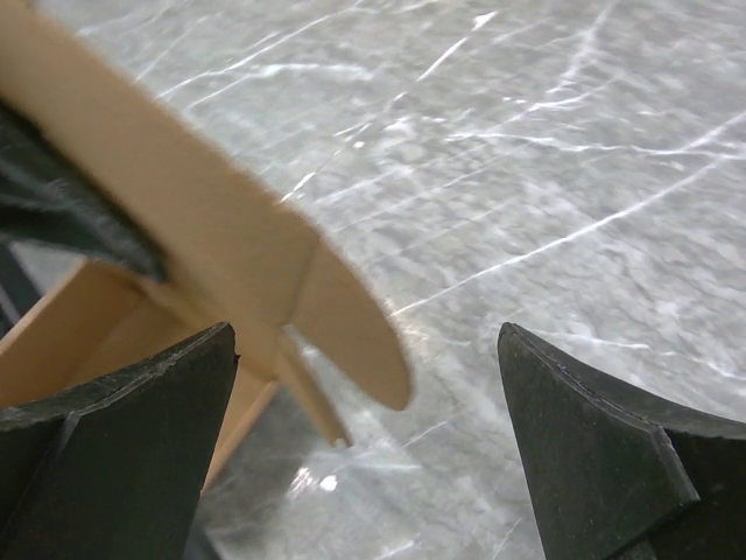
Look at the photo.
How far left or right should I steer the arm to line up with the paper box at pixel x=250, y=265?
The off-center distance of the paper box at pixel x=250, y=265 from the gripper centerline is 3.1 centimeters to the left.

